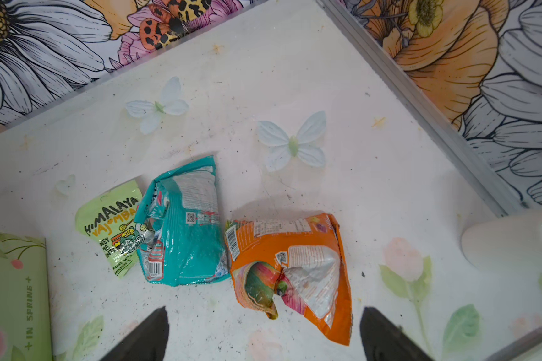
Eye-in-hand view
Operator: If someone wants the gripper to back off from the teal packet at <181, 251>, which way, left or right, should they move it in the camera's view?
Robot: right
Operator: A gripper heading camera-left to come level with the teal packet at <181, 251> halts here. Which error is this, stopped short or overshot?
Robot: stopped short
